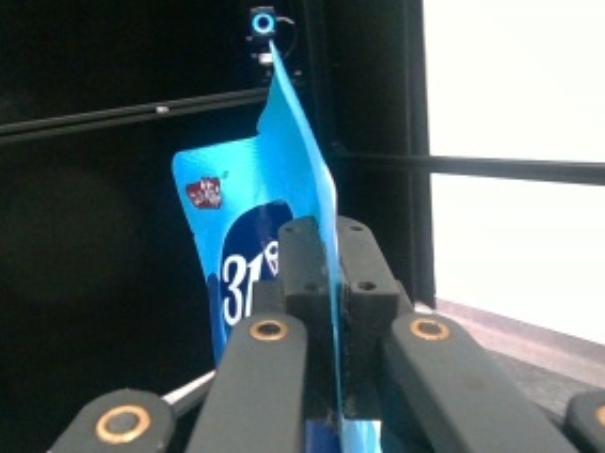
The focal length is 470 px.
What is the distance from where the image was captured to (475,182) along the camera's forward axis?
1.730 metres

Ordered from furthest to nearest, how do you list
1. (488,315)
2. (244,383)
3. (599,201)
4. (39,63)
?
(488,315), (599,201), (39,63), (244,383)

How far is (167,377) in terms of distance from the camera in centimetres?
142.1

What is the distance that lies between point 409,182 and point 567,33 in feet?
2.026

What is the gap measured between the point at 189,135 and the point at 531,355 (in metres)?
1.367

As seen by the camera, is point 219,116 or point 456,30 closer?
point 219,116

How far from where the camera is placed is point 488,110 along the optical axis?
159.9 centimetres

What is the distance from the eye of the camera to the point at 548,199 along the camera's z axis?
5.110 feet

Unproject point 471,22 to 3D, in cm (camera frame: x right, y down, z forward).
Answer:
(55.0, -66.7, 153.9)

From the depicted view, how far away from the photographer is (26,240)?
110.9 centimetres

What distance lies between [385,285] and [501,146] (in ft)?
5.527

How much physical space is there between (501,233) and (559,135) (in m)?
0.409

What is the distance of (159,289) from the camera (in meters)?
1.348

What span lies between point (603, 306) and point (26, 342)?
1718 mm

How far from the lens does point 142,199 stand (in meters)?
1.269

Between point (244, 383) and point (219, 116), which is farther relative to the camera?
point (219, 116)

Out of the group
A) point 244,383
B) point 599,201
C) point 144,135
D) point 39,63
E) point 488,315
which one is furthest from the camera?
point 488,315

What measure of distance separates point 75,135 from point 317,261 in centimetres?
121.6

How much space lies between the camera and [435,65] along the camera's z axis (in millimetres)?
1697

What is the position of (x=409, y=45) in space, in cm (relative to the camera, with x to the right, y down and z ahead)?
(27.9, -47.3, 122.9)

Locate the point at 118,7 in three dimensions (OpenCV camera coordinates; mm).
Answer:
(-464, -553, 1148)

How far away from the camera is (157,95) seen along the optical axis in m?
1.249

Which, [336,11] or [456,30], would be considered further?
[456,30]
